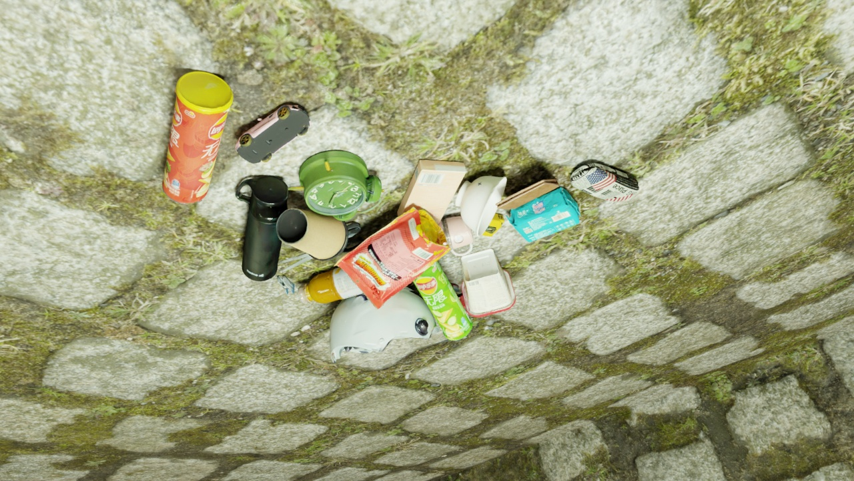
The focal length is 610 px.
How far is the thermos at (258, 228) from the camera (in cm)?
109.9
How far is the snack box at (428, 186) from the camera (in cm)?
111.6
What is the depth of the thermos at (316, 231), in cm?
107.5
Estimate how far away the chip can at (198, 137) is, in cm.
88.1
